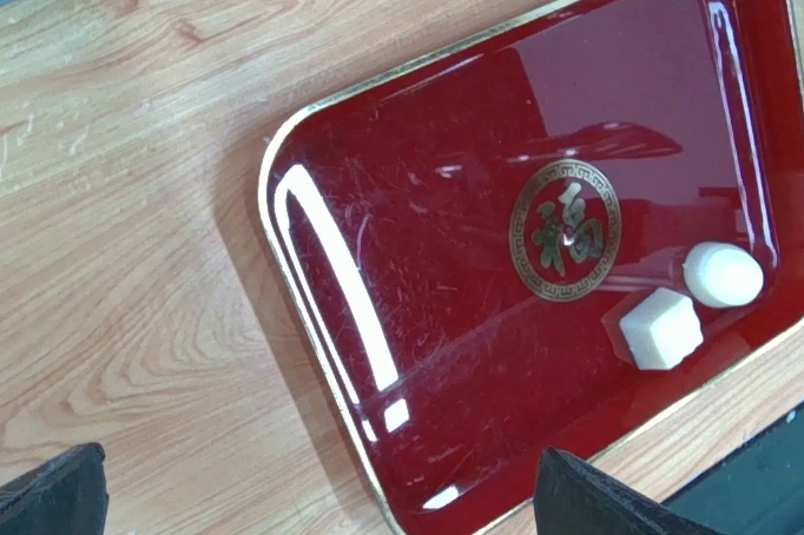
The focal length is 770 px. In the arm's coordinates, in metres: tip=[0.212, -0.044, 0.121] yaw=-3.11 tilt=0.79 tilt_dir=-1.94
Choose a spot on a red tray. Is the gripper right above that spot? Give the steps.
Red tray: at (624, 94)
Where the gripper would land: (191, 377)
Error right in the image ≈ 0.173 m
Error up in the image ≈ 0.105 m
Image right, in the arm's axes = (cos(yaw), sin(yaw)) = (cos(-3.11), sin(-3.11)) = (-1.000, -0.032)
Image up, in the arm's axes = (-sin(yaw), cos(yaw)) = (0.032, -1.000)
Move = error right * image right + error up * image up = 0.173 * (-1.000, -0.032) + 0.105 * (0.032, -1.000) = (-0.170, -0.111) m
Target = tip + move = (0.212, -0.044) + (-0.170, -0.111) = (0.042, -0.155) m
Distance to move = sqrt((-0.170)^2 + (-0.111)^2) = 0.203 m
Lined up (within 0.02 m)? 0.203 >= 0.02, so no
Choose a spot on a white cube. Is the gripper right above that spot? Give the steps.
White cube: at (660, 324)
Where the gripper would land: (191, 377)
Error right in the image ≈ 0.189 m
Error up in the image ≈ 0.015 m
Image right, in the arm's axes = (cos(yaw), sin(yaw)) = (cos(-3.11), sin(-3.11)) = (-1.000, -0.032)
Image up, in the arm's axes = (-sin(yaw), cos(yaw)) = (0.032, -1.000)
Move = error right * image right + error up * image up = 0.189 * (-1.000, -0.032) + 0.015 * (0.032, -1.000) = (-0.189, -0.021) m
Target = tip + move = (0.212, -0.044) + (-0.189, -0.021) = (0.023, -0.065) m
Distance to move = sqrt((-0.189)^2 + (-0.021)^2) = 0.190 m
Lined up (within 0.02 m)? 0.190 >= 0.02, so no
